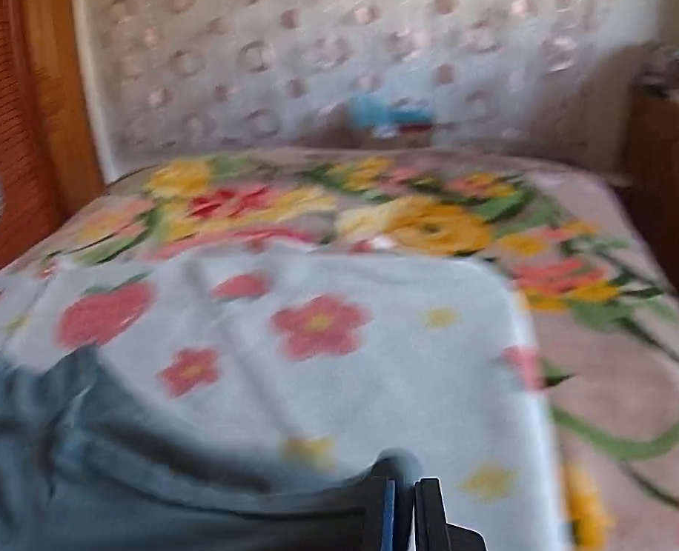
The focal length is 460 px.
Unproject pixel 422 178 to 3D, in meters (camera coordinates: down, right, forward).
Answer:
(-0.249, 0.202, 1.150)

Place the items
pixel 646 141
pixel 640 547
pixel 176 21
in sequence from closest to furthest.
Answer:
pixel 640 547
pixel 646 141
pixel 176 21

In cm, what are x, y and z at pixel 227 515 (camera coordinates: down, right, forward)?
(8.9, -4.5, 15.8)

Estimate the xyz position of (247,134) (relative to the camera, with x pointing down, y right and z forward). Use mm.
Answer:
(-646, -418, 2008)

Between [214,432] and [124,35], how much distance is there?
221.7cm

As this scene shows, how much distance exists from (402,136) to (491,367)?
1.607 m

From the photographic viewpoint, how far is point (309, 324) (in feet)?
0.861

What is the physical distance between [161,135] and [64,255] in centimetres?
130.8

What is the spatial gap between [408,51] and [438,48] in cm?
11.8

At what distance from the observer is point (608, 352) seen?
597mm

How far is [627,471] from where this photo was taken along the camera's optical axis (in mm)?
425

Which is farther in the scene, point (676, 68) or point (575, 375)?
point (676, 68)

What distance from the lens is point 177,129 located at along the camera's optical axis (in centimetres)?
202.5

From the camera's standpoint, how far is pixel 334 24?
172.2cm

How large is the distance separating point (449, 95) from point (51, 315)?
180.3 centimetres

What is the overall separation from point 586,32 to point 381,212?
4.462 feet

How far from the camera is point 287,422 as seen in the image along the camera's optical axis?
204mm

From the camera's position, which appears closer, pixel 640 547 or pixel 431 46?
pixel 640 547

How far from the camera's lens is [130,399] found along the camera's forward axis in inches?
8.42

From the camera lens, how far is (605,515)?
15.05 inches

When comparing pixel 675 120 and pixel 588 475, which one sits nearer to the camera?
pixel 588 475

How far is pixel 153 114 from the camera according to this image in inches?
78.45

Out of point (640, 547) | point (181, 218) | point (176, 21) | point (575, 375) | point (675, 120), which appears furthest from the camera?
point (176, 21)
